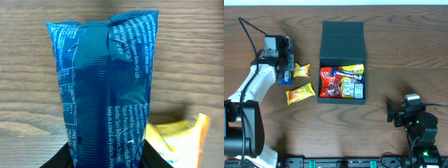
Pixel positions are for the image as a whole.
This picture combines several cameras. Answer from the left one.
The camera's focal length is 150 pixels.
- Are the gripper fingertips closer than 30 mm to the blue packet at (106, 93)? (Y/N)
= N
